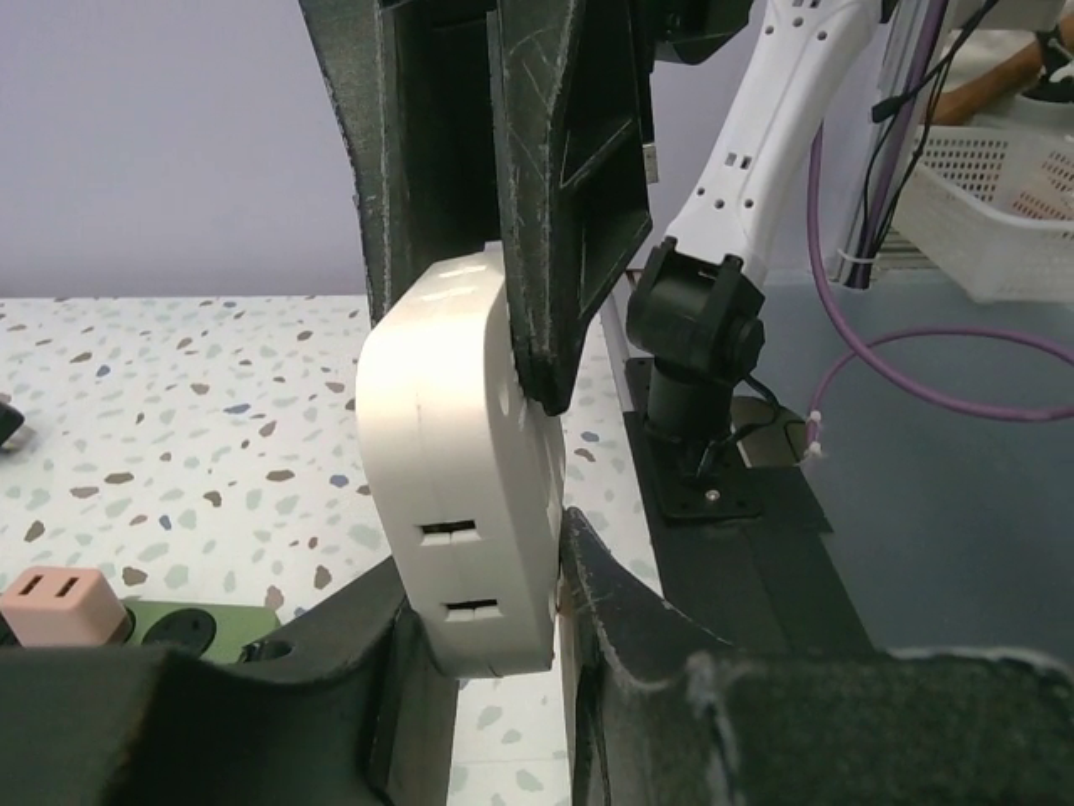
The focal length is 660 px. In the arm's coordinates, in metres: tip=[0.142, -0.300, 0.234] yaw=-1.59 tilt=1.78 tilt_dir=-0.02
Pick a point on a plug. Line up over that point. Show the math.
Plug: at (54, 605)
Going straight down, the gripper lands at: (511, 516)
Gap right in the picture ≈ -0.223 m
Gap up in the picture ≈ 0.087 m, ignoring height (the point only appears below the landing spot because of the viewpoint)
Picture right, in the arm's axes = (cos(yaw), sin(yaw)) = (cos(-1.59), sin(-1.59)) = (-0.019, -1.000)
Picture up, in the arm's axes = (-sin(yaw), cos(yaw)) = (1.000, -0.019)
Move = gap right × picture right + gap up × picture up = -0.223 × (-0.019, -1.000) + 0.087 × (1.000, -0.019) = (0.091, 0.221) m
Goal = tip + move = (0.142, -0.300) + (0.091, 0.221) = (0.233, -0.079) m
Length of the move = √(0.091² + 0.221²) = 0.239 m
Lined up to begin with (within 0.02 m)? 0.239 ≥ 0.02, so no
